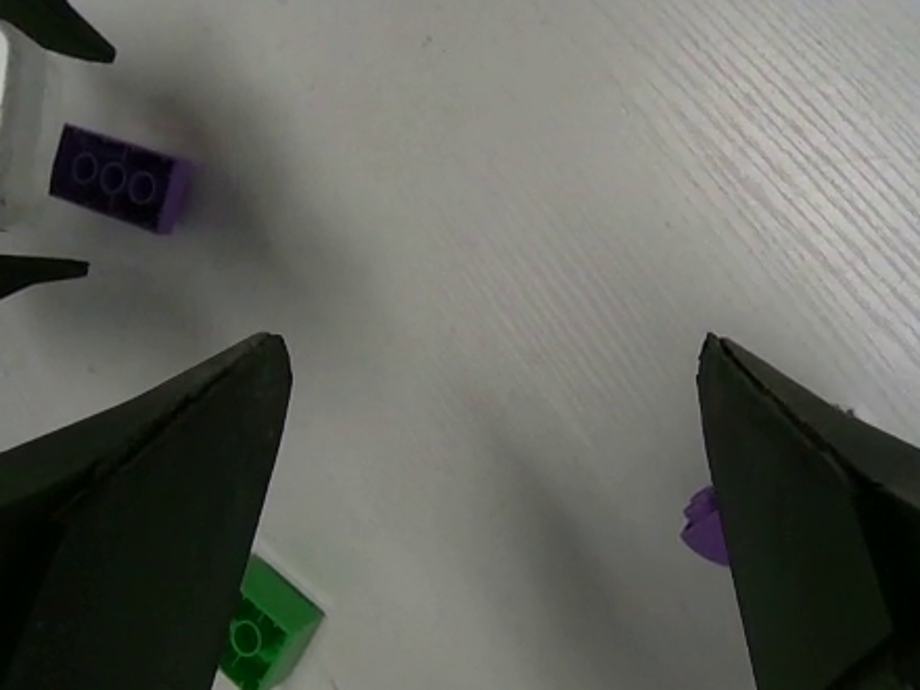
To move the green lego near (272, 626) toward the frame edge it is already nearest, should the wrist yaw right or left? Right
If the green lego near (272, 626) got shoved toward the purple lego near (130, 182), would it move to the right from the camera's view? No
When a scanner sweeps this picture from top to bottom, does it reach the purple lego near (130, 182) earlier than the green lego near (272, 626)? Yes
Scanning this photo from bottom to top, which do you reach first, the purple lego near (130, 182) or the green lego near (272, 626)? The green lego
